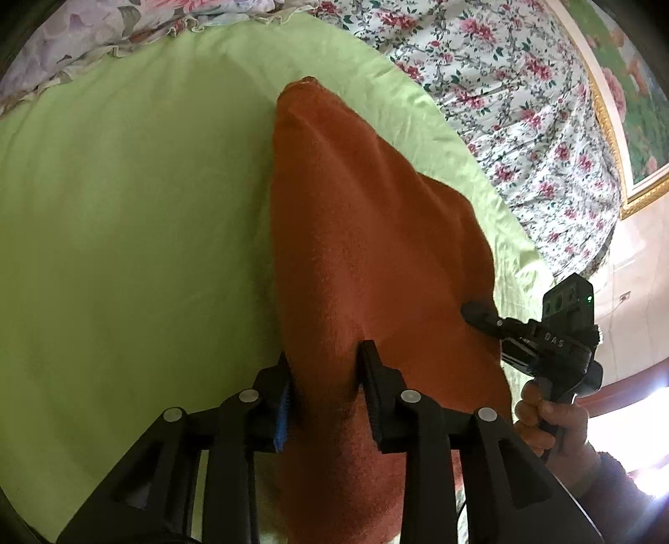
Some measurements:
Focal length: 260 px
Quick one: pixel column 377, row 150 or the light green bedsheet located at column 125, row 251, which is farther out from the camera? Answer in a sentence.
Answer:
Seen from the camera, of the light green bedsheet located at column 125, row 251 and pixel column 377, row 150 the further one is pixel column 377, row 150.
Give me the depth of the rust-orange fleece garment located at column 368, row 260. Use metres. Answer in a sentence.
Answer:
From the viewpoint of this photo, the rust-orange fleece garment located at column 368, row 260 is 0.141 metres away.
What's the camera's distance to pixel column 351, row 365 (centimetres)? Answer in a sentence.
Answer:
Measured from the camera, pixel column 351, row 365 is 10.2 centimetres away.
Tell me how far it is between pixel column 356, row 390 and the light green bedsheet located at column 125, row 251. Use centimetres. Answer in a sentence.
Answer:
Measured in 3D, the distance from pixel column 356, row 390 to the light green bedsheet located at column 125, row 251 is 12.3 centimetres.
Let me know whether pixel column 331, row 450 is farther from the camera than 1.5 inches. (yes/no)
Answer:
yes
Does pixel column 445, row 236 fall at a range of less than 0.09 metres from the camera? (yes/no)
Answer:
no
